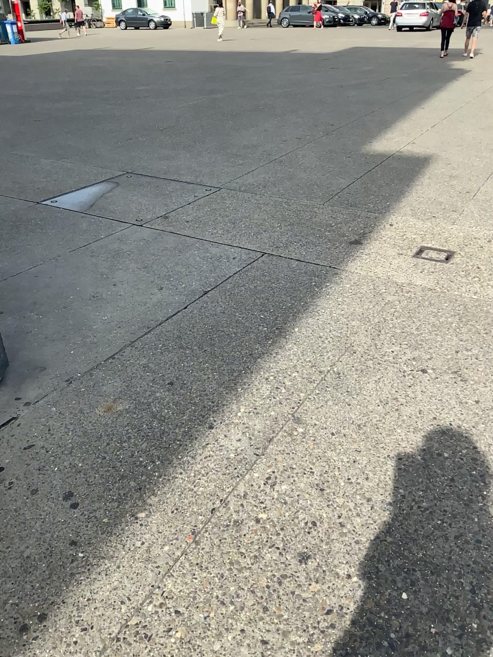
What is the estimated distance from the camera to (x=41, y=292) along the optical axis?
132 inches

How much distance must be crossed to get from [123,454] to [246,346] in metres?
0.91

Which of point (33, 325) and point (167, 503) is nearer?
point (167, 503)

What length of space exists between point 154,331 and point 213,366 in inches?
19.1

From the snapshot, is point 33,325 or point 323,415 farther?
point 33,325

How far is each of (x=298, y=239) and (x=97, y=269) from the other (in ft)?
4.89

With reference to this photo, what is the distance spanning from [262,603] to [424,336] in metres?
1.72

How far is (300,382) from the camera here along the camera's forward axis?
98.6 inches

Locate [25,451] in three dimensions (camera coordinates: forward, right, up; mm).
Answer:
(2125, -853, -506)

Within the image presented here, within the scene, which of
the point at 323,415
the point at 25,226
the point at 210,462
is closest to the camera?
the point at 210,462

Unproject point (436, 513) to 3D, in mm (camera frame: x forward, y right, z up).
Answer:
(1839, 642, -645)

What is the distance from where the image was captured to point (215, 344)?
2.81 meters

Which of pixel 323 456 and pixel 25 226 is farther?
pixel 25 226

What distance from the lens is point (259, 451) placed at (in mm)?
2117

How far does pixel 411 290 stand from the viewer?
11.0ft

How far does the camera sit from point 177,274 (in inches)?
141

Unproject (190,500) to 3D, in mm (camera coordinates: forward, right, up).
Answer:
(1908, -193, -625)

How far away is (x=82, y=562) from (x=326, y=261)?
8.46 ft

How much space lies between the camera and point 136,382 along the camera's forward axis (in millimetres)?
2521

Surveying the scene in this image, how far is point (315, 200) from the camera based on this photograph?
195 inches

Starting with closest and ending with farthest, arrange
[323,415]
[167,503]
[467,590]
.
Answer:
[467,590]
[167,503]
[323,415]

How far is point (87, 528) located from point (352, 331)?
167cm

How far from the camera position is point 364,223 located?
4.40m
